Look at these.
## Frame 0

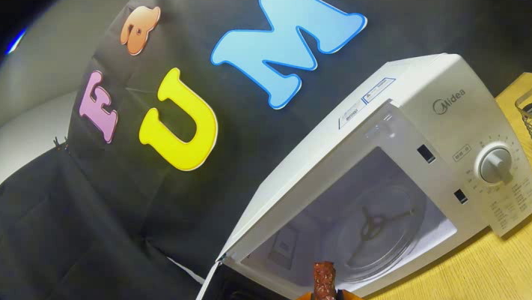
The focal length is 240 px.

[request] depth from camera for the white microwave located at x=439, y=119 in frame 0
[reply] 5.7 inches, roughly.
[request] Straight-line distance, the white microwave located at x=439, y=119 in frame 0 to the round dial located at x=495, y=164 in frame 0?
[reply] Best guess: 2.8 inches.
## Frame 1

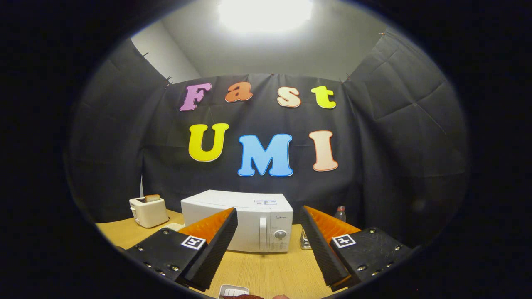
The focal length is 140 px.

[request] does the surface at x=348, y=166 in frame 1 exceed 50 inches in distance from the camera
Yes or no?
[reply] No
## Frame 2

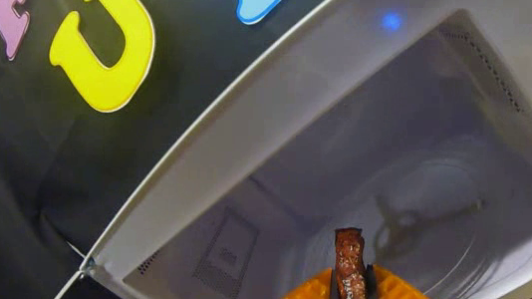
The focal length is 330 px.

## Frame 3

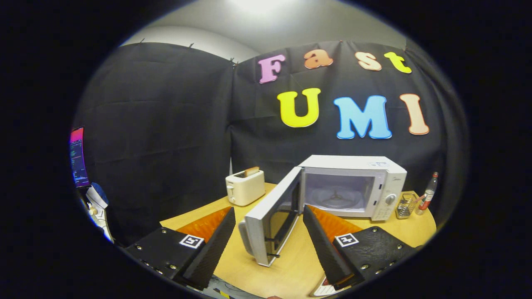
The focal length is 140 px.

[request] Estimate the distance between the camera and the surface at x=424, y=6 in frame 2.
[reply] The surface at x=424, y=6 in frame 2 sits about 3.1 inches away.
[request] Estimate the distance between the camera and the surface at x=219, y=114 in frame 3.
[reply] Depth: 37.8 inches.
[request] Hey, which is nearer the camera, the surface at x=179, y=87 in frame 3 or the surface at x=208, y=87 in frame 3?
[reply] The surface at x=179, y=87 in frame 3 is nearer the lens.
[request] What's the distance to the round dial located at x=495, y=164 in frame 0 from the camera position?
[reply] The depth is 5.4 inches.
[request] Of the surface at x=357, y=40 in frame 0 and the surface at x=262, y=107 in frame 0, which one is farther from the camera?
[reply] The surface at x=262, y=107 in frame 0 is the more distant one.
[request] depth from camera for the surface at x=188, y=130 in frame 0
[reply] I'd estimate 29.1 inches.
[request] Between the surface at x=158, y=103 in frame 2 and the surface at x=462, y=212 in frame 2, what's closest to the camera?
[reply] The surface at x=462, y=212 in frame 2 sits closer.
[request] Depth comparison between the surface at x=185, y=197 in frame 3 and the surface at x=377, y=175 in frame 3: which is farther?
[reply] That would be the surface at x=185, y=197 in frame 3.
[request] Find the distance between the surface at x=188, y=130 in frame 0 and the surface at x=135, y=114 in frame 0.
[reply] Around 10.3 inches, point to point.
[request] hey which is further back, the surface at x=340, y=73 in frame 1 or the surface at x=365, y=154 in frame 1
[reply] Probably the surface at x=340, y=73 in frame 1.
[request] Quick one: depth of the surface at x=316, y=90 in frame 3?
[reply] I'd estimate 30.3 inches.
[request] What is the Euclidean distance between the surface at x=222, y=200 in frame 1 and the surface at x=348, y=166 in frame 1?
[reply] Close to 28.3 inches.
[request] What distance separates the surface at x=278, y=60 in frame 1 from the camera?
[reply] 70.3 inches or so.
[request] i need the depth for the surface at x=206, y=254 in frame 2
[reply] I'd estimate 11.3 inches.
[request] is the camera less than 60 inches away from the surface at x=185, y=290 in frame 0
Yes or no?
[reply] Yes
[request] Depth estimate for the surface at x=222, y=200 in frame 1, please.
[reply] It's about 17.3 inches away.
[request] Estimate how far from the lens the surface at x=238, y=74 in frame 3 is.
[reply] Estimated at 40.4 inches.
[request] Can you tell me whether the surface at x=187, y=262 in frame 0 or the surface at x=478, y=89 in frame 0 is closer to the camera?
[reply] The surface at x=478, y=89 in frame 0 is nearer the lens.
